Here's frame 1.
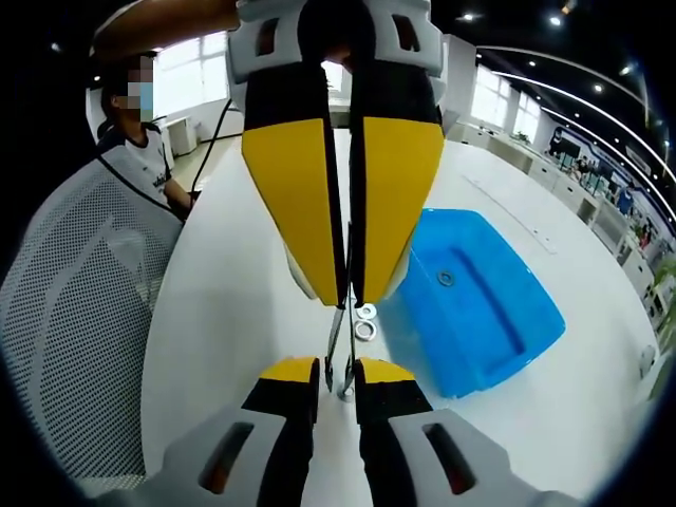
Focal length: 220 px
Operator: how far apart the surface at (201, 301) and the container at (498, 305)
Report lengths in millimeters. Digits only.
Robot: 288
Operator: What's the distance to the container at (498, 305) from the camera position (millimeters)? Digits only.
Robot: 184
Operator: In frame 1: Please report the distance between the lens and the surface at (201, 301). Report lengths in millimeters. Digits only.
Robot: 172
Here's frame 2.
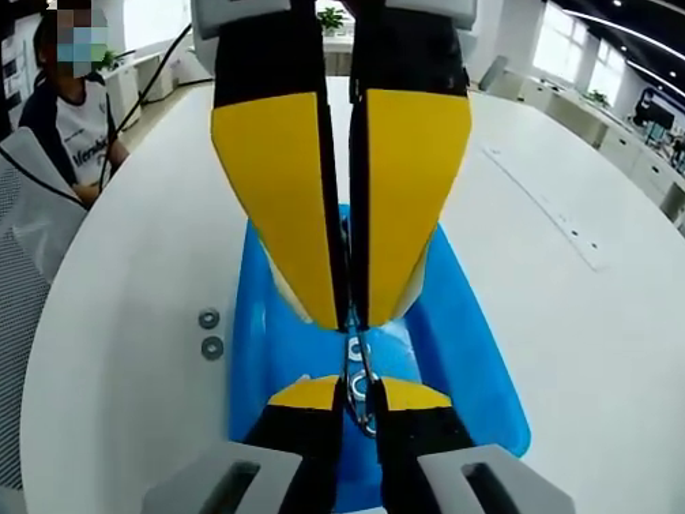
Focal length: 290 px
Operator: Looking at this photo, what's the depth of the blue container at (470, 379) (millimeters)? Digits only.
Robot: 131
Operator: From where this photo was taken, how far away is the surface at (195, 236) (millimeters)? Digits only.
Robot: 233
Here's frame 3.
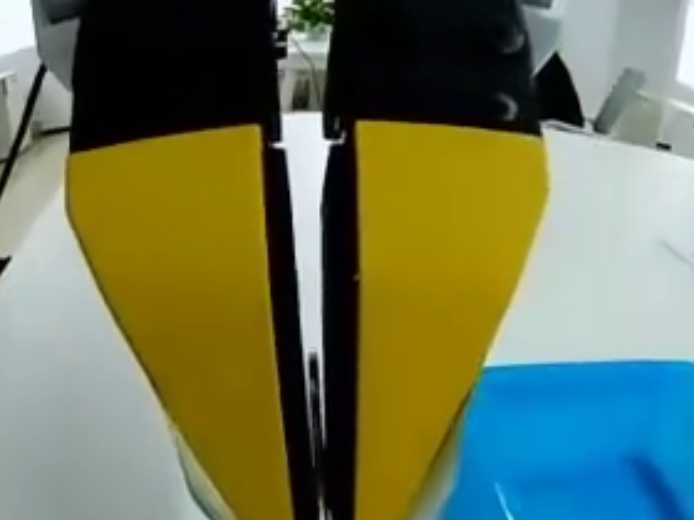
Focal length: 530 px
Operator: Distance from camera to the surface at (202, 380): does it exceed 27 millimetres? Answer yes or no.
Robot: yes
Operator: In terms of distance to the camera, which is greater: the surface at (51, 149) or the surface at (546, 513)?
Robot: surface at (51, 149)
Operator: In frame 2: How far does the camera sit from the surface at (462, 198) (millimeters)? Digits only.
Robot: 300
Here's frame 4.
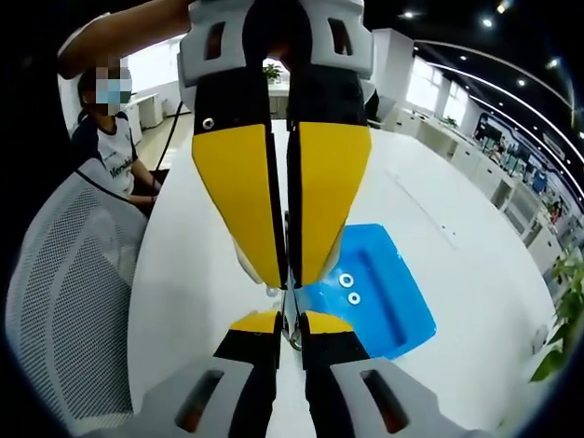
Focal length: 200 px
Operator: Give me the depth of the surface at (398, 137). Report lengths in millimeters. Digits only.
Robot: 866
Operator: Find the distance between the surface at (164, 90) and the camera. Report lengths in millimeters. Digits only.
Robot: 2881
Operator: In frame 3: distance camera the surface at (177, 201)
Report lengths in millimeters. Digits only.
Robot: 49
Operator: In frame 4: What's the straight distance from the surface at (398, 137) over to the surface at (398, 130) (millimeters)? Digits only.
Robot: 2887
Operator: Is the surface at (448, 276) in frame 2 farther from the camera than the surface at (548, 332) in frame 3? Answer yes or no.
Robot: no
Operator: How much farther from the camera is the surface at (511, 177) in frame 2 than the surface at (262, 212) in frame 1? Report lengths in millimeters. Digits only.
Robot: 71
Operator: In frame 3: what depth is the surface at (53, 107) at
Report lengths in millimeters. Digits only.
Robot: 3950
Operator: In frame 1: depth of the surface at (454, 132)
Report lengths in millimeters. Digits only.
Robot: 3008
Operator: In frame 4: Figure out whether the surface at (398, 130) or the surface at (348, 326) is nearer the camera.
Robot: surface at (348, 326)
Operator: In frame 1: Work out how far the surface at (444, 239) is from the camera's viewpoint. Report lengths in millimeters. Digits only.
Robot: 234
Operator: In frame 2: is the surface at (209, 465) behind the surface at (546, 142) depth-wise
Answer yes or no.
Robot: no
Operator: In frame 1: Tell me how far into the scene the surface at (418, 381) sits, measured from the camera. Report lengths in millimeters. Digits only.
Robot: 137
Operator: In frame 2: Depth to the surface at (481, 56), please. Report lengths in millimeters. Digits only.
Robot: 2852
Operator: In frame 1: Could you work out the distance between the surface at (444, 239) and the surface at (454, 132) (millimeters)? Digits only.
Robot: 3955
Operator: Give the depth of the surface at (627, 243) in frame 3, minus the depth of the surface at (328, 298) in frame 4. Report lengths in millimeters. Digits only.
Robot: 208
